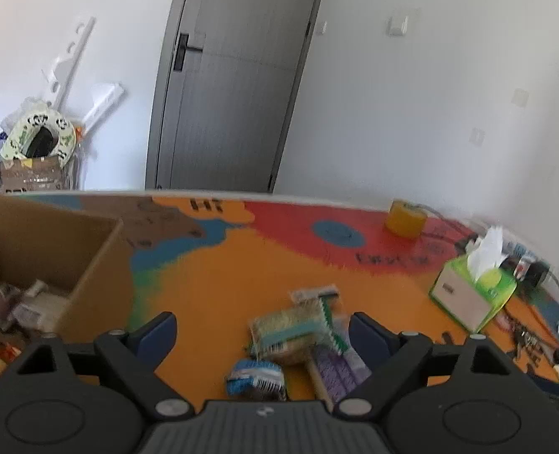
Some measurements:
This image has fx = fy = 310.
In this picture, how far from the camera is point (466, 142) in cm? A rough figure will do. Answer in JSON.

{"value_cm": 81}

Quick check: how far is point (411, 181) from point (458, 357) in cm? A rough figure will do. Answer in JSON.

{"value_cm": 106}

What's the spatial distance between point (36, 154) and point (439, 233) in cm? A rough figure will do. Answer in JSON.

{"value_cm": 172}

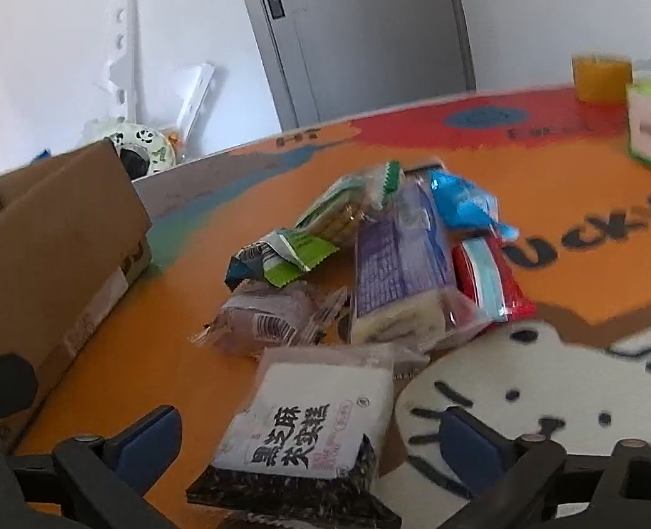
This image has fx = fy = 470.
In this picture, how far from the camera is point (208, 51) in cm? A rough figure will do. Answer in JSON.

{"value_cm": 171}

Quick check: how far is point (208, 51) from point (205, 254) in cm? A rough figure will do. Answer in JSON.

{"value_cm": 167}

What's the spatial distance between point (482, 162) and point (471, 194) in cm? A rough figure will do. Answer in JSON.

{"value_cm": 13}

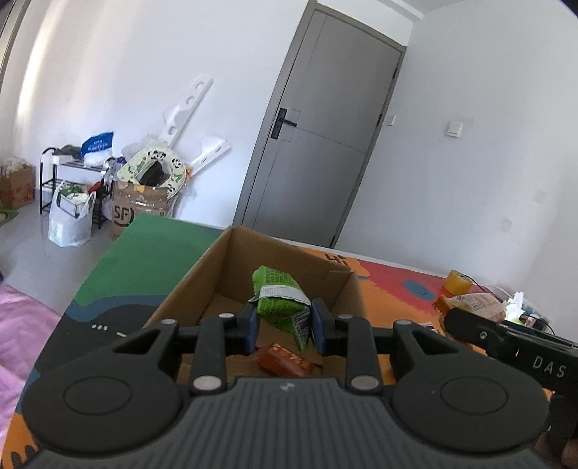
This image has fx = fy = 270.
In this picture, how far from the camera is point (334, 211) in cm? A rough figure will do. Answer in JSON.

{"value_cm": 211}

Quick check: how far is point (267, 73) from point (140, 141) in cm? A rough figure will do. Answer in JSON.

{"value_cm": 94}

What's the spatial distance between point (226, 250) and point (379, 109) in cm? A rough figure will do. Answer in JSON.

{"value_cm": 199}

